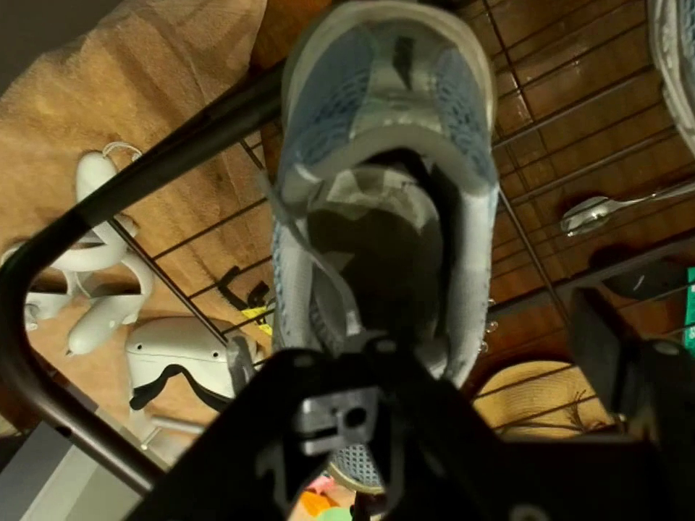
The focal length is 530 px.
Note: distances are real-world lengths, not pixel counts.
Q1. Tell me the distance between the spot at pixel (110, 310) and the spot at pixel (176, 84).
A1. 294 millimetres

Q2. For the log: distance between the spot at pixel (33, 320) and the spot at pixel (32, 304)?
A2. 30 millimetres

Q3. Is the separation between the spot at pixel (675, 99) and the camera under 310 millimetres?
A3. Yes

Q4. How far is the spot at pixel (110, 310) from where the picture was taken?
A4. 682 millimetres

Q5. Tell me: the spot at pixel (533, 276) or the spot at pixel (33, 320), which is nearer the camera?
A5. The spot at pixel (533, 276)

